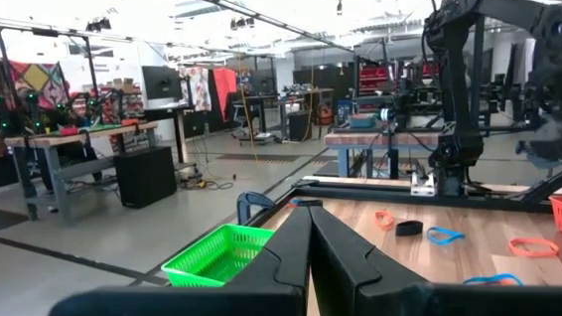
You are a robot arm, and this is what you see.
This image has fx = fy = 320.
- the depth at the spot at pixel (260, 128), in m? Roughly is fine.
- 5.93 metres
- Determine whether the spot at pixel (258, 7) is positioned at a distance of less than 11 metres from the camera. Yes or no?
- yes
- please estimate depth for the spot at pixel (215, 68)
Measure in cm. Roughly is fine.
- 531 centimetres
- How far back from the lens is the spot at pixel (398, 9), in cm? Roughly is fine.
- 467 centimetres
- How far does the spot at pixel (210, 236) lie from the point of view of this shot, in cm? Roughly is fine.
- 50 centimetres
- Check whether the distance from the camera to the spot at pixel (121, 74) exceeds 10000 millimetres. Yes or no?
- no
